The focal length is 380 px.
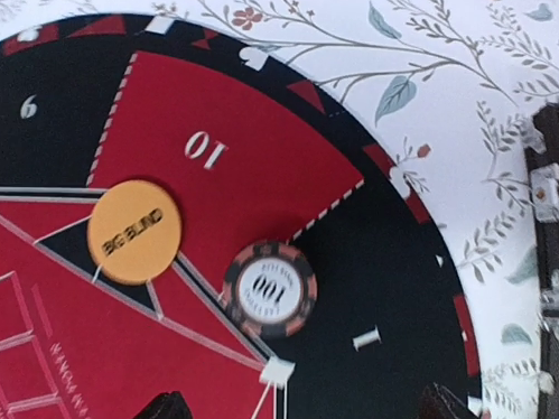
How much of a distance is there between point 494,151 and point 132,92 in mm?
195

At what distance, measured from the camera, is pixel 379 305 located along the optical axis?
0.567 feet

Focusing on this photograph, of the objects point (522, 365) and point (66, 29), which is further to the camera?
point (66, 29)

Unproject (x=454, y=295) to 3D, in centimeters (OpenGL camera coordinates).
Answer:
(8.6, -4.2, -17.2)

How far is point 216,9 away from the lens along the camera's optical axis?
19.1 centimetres

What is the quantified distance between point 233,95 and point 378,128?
0.241ft

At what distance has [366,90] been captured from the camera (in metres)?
0.185

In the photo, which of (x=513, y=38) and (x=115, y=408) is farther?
(x=513, y=38)

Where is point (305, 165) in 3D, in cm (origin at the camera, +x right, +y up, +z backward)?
(1.2, 2.1, -18.0)

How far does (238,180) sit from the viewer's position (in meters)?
0.179

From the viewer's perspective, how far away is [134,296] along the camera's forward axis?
17.4cm

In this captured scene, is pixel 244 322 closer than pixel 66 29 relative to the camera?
Yes

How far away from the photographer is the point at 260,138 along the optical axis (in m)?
0.181

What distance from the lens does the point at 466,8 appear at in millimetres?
190

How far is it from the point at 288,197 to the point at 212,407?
109 mm

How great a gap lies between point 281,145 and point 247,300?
0.074 metres

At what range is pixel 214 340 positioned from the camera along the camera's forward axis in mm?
172

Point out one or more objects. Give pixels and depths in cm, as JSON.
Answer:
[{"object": "mat", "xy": [384, 287], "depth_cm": 17.3}, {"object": "orange disc", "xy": [134, 231], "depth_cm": 17.5}]
